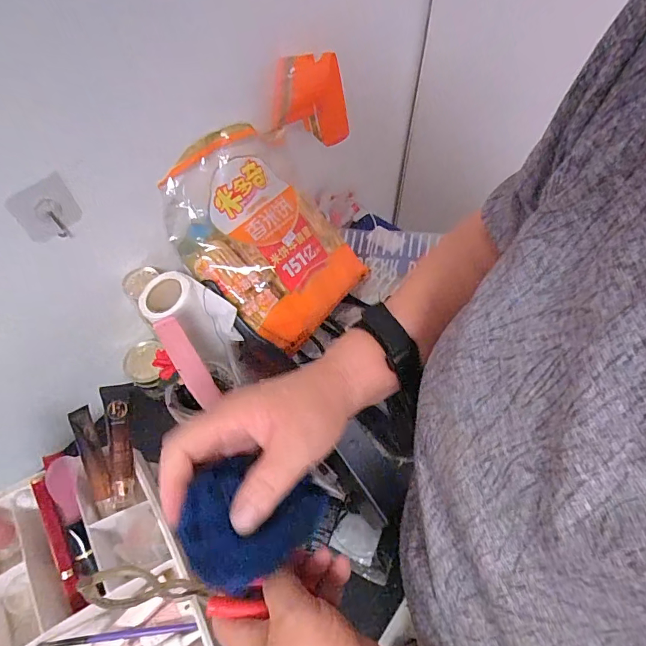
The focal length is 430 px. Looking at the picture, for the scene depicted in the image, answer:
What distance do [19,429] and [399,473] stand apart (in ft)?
1.744

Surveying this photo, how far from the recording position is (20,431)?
611 mm

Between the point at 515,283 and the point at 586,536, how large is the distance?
0.110 meters

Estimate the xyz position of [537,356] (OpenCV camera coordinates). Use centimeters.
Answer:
(9.2, 1.4, 18.4)

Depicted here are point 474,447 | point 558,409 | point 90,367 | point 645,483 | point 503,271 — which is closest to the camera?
point 645,483

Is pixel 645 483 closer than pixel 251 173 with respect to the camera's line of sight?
Yes

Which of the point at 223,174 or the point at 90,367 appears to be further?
the point at 90,367

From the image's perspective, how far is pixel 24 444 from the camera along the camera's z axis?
61.3 centimetres

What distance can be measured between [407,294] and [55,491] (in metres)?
0.554

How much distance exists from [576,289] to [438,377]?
85 mm

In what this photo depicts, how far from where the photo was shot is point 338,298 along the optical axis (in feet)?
2.114

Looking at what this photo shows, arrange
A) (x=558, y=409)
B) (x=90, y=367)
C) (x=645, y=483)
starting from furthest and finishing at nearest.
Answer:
1. (x=90, y=367)
2. (x=558, y=409)
3. (x=645, y=483)

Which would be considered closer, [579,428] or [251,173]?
[579,428]

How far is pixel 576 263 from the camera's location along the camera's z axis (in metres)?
0.186

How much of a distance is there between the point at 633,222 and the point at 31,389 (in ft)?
2.325

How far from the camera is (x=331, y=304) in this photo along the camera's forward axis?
2.086 feet

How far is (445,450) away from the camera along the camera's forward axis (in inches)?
8.46

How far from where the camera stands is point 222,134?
0.552 meters

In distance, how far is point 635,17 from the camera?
17.6 centimetres

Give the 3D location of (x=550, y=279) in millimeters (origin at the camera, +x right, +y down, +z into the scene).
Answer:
(103, -20, 195)

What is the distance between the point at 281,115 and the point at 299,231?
0.160 metres

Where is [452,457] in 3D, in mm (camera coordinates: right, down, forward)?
(63, 65, 208)

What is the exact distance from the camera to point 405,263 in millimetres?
727
